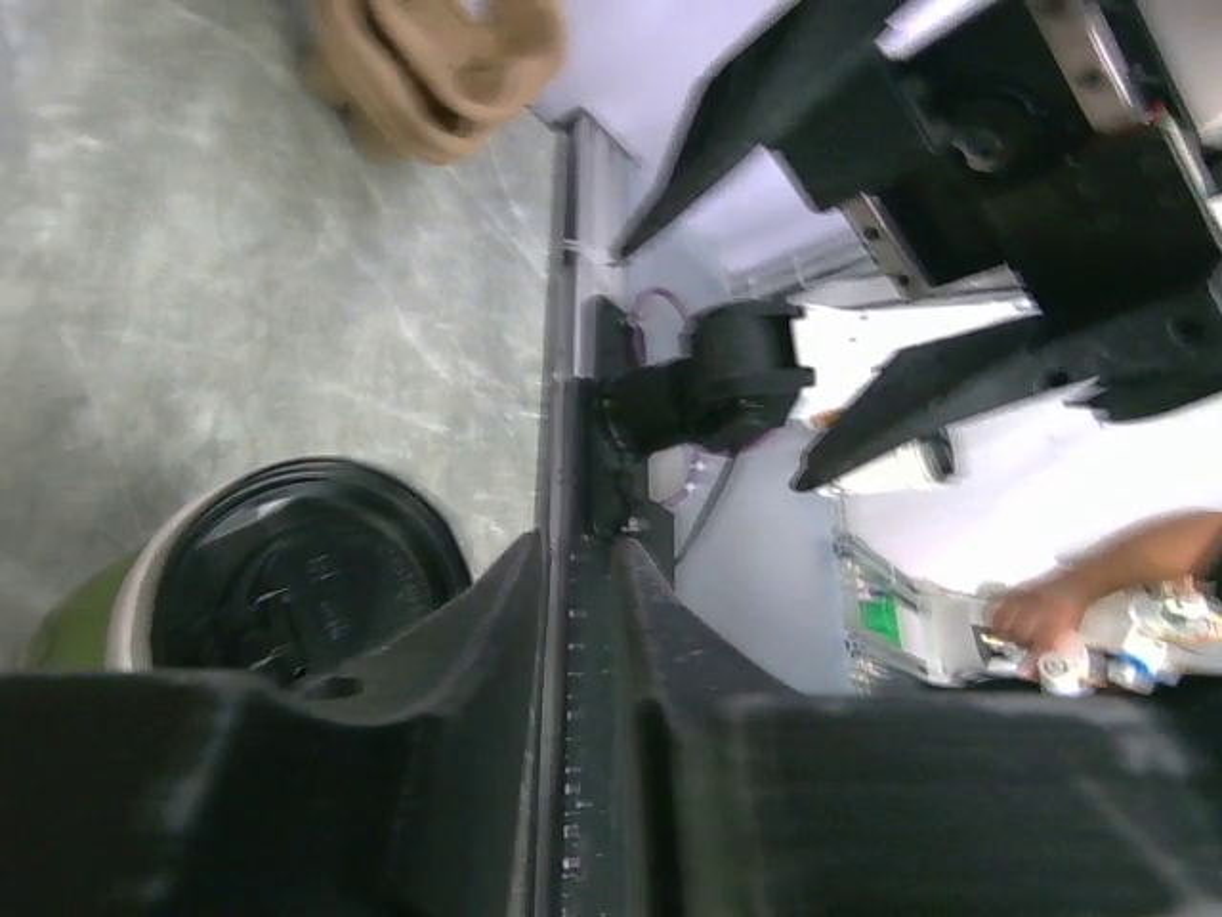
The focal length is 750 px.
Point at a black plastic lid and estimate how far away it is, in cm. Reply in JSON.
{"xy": [316, 558], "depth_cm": 21.4}
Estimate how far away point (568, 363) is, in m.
0.546
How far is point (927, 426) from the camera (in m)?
0.222
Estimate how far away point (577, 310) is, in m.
0.570
